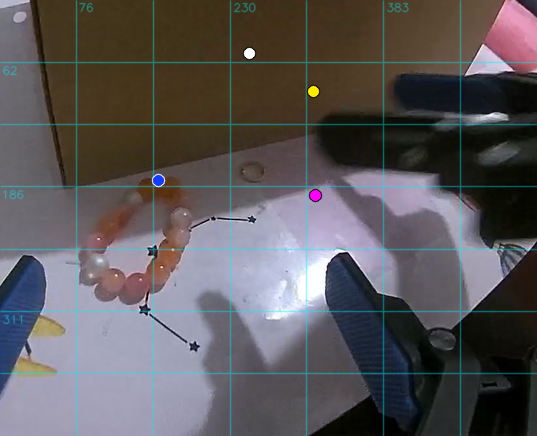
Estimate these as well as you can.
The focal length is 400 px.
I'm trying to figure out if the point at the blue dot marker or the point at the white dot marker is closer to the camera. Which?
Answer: I'd say the point at the white dot marker.
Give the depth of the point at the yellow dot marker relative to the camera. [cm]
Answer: 19.8 cm.
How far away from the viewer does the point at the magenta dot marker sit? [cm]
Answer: The point at the magenta dot marker sits about 20.8 cm away.
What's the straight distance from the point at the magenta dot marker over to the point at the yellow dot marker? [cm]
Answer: Around 5.3 cm, point to point.
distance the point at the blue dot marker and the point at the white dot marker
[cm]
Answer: approx 7.5 cm
